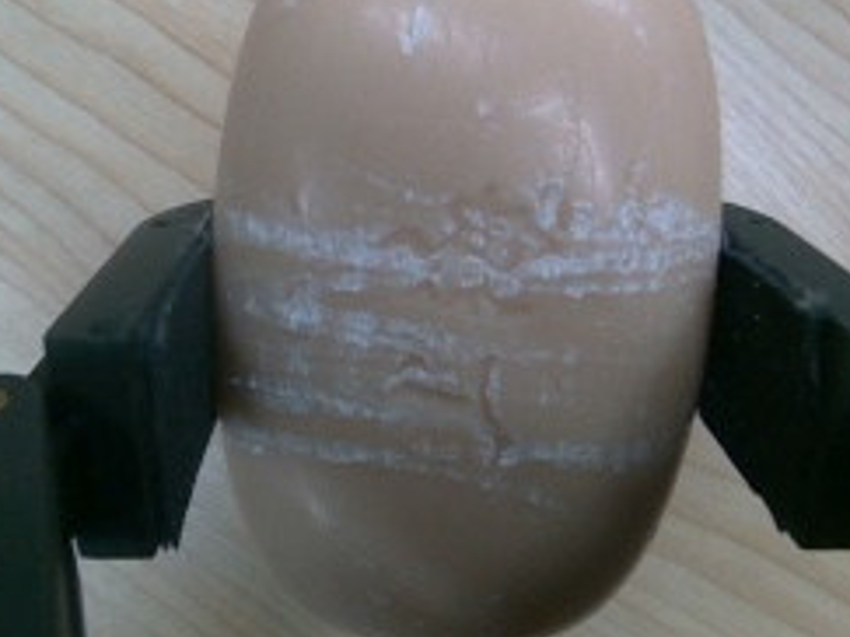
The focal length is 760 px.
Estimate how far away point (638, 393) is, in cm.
7.9
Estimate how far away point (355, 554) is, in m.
0.082
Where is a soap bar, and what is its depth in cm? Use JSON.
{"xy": [466, 194], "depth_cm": 7.3}
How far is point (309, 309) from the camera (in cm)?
7.8
